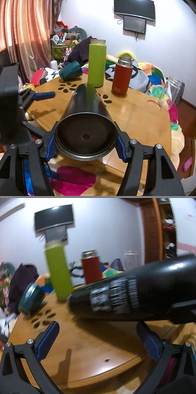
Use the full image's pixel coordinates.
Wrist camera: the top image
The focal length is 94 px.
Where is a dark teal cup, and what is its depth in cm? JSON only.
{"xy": [70, 72], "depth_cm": 36.7}
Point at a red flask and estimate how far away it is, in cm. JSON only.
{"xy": [122, 78], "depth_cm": 27.5}
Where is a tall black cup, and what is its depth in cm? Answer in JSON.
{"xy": [85, 120], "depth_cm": 9.4}
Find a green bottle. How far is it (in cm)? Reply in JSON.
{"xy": [97, 65], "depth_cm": 30.5}
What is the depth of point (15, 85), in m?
0.071
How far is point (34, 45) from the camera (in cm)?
140.6
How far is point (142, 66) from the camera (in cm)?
78.8
